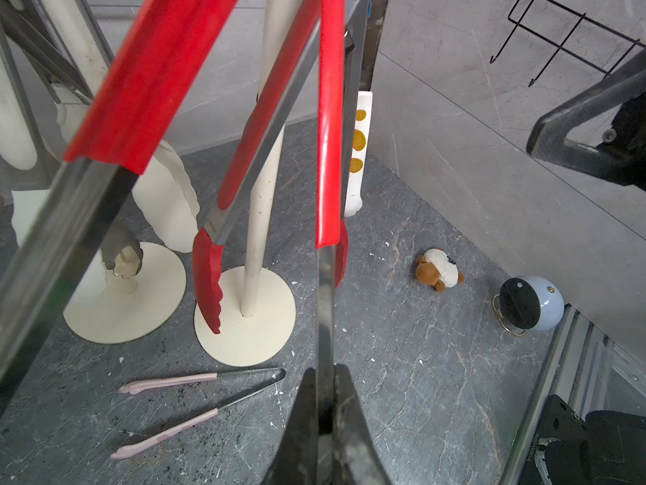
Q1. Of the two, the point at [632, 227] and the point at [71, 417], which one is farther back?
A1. the point at [632, 227]

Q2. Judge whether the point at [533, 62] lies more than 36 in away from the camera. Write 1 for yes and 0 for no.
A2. 0

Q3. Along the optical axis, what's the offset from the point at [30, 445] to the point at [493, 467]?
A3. ~3.4 in

